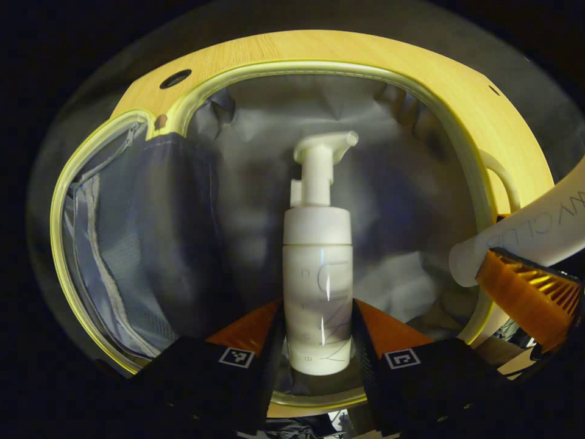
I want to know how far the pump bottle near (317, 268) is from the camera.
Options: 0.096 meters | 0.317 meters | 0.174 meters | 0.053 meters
0.096 meters
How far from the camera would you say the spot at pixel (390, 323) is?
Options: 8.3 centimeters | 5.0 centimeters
8.3 centimeters
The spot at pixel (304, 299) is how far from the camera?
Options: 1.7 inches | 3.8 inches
3.8 inches
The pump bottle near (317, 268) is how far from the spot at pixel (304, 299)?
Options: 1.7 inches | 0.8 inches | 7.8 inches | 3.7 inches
0.8 inches
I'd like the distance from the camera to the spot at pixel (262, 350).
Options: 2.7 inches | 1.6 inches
2.7 inches
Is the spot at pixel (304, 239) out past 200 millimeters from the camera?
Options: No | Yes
No
